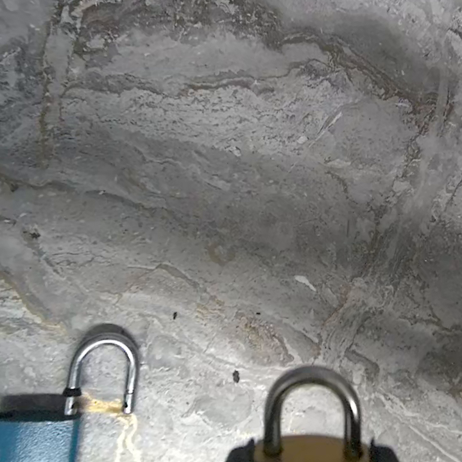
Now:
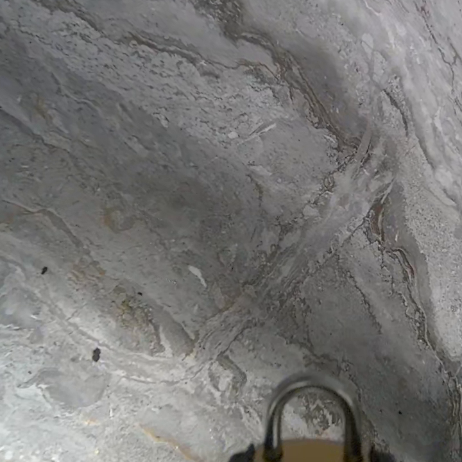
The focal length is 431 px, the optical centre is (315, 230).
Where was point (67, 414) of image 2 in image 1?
[227, 432]
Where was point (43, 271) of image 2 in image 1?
[174, 316]
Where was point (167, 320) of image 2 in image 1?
[288, 331]
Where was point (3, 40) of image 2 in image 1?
[91, 135]
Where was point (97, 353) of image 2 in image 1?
[237, 375]
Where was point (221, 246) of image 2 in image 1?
[320, 249]
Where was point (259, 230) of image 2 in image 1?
[353, 221]
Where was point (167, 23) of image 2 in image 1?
[215, 60]
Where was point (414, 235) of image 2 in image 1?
out of view
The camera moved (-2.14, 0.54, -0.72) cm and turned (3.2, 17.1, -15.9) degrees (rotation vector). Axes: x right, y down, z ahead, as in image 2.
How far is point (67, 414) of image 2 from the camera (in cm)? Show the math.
In image 1: (227, 432)
Lens distortion: small, but non-square pixels can throw off triangulation
Estimated depth: about 20.6 cm
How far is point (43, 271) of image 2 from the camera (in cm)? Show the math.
In image 1: (174, 316)
Lens distortion: small, but non-square pixels can throw off triangulation
Estimated depth: about 20.0 cm
